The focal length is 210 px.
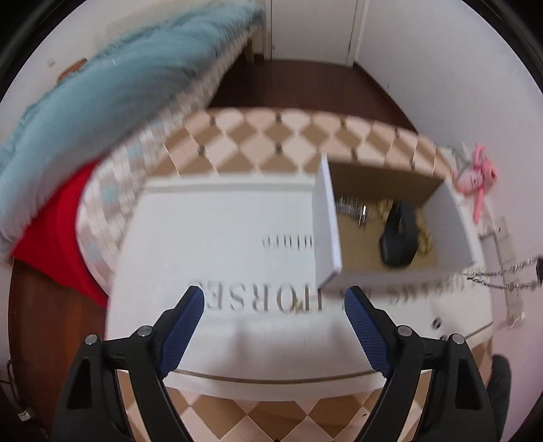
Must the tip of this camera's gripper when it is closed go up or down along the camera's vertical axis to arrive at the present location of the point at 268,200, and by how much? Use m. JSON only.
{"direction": "up", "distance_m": 0.072}

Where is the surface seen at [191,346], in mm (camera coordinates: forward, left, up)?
(178, 84, -119)

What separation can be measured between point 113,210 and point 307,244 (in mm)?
274

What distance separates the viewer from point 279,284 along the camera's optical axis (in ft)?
0.692

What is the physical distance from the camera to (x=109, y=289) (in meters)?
0.239

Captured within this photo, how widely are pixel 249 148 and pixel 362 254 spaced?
8.65 inches

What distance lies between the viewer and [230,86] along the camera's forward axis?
4.108ft

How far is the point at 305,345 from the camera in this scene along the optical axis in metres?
0.182

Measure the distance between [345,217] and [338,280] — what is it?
0.343 feet

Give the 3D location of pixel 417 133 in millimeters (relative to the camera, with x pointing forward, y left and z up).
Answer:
(957, -900, 602)

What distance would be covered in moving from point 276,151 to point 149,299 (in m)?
0.262

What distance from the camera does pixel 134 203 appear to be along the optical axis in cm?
26.0

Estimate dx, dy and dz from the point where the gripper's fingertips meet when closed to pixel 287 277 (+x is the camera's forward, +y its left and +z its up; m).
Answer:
(0.084, -0.015, -0.014)

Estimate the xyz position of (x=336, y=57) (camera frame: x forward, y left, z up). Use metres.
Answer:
(1.519, -0.660, 1.785)

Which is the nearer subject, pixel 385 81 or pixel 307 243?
pixel 307 243

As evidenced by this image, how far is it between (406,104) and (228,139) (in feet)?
4.506

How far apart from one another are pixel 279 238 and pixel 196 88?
46.7 cm

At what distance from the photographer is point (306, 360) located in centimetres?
17.5

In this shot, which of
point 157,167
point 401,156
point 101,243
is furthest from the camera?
point 401,156

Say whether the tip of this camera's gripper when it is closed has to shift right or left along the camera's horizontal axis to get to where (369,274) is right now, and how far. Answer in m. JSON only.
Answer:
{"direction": "right", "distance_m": 0.076}

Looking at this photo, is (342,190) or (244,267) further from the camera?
(342,190)

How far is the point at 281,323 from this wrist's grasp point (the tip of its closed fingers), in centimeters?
8.5

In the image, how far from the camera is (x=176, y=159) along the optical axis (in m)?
0.291

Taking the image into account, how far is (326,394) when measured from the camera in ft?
0.516

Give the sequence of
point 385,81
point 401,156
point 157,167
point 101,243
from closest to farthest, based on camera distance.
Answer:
point 101,243 < point 157,167 < point 401,156 < point 385,81

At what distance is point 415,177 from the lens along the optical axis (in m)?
0.208

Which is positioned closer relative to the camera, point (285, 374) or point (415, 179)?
point (285, 374)
